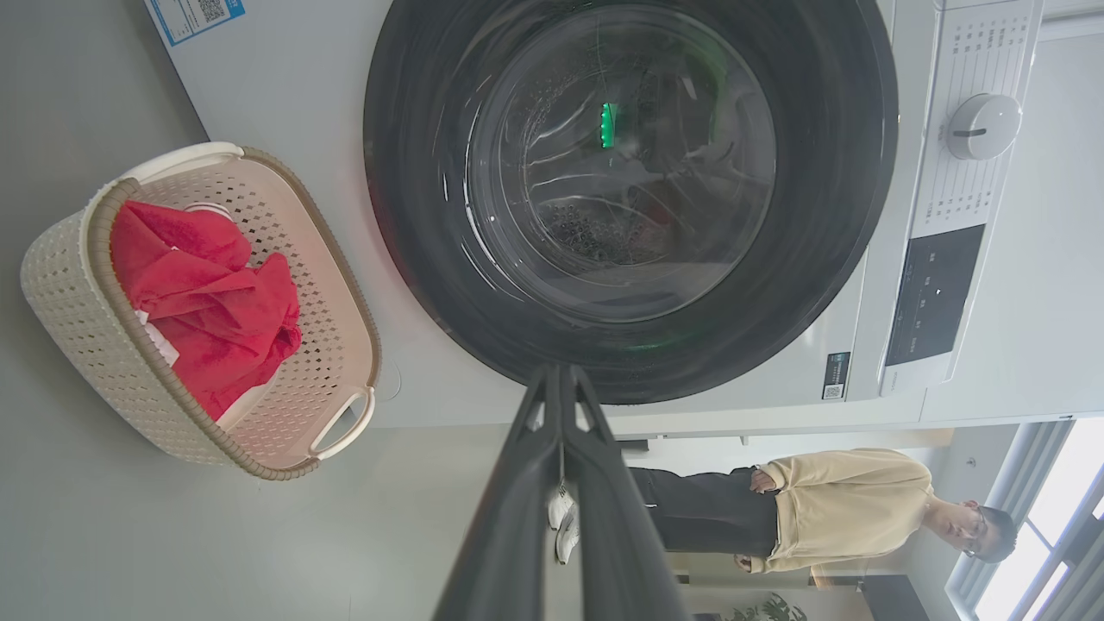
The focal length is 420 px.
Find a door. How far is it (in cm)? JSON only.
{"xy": [414, 216], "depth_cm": 44.4}
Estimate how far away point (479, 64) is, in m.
0.393
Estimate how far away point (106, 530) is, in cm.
36.8
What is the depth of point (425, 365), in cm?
57.4
